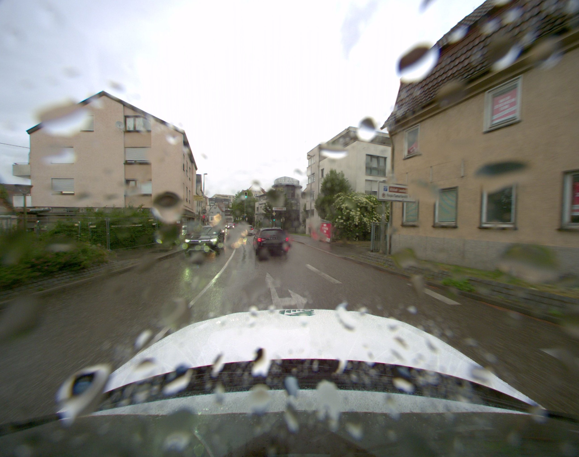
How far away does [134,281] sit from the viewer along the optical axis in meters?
6.45

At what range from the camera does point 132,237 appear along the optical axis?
46.7ft

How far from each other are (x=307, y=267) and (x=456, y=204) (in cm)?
608

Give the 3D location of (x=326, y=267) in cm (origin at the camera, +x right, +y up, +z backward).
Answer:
(120, -146, -790)

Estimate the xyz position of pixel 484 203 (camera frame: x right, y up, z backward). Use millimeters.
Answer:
(6504, 785, -7376)

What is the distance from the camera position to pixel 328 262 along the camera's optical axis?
902 cm

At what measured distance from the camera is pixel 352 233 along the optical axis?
66.9ft

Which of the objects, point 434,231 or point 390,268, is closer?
point 390,268

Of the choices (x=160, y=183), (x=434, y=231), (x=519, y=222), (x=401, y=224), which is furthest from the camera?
(x=160, y=183)

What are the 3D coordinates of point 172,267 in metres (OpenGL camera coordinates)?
(-4.86, -1.60, -8.66)

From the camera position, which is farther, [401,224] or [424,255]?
[401,224]

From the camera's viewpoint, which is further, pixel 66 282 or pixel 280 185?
pixel 280 185

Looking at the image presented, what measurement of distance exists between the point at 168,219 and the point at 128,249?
497 centimetres

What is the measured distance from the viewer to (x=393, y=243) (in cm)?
1267

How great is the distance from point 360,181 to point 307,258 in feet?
55.9

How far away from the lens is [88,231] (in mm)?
13515

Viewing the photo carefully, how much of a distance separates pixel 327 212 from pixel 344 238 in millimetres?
3810

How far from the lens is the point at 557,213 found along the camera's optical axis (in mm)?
5771

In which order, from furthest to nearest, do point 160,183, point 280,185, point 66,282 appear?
point 280,185 > point 160,183 > point 66,282

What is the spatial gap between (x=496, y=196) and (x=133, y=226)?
19.2 m

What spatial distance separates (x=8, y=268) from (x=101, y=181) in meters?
17.9

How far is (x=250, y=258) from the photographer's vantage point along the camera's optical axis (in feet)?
35.0

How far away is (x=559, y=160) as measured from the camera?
5.70 metres
